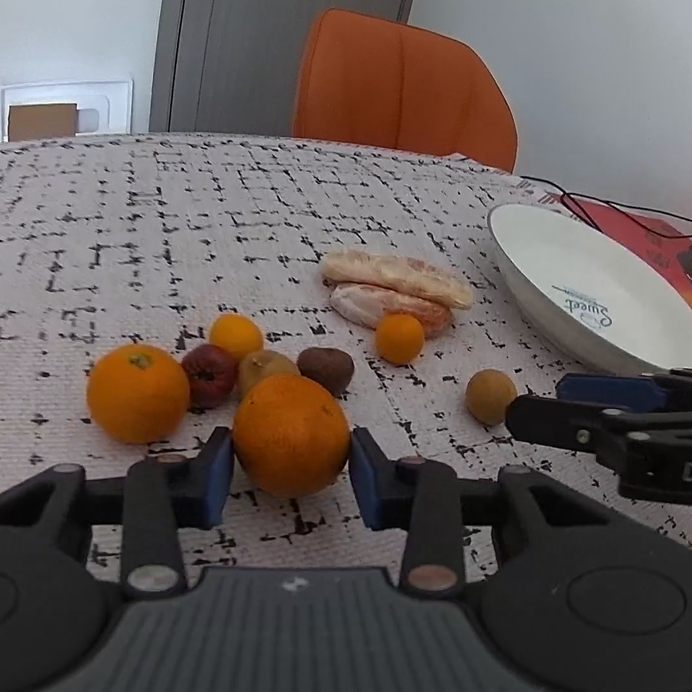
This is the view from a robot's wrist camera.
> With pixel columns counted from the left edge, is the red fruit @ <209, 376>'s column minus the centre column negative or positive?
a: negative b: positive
a
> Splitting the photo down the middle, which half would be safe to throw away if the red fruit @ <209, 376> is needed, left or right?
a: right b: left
a
